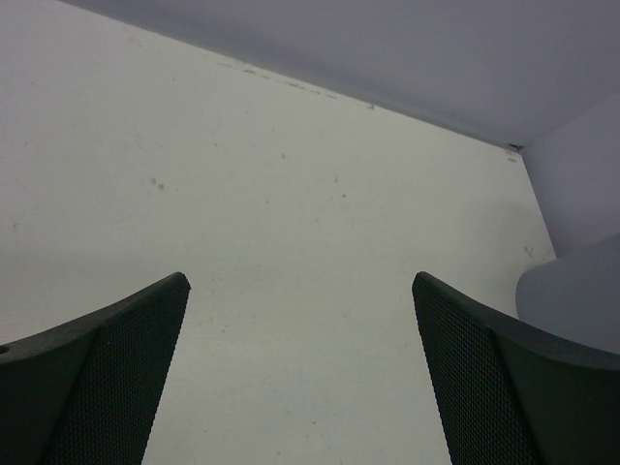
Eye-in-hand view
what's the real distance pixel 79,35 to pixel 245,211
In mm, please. 301 mm
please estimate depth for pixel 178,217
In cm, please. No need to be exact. 44 cm
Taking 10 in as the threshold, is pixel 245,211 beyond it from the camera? yep
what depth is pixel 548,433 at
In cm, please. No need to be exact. 6 cm
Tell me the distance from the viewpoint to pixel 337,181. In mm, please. 581 mm
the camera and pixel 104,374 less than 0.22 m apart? yep
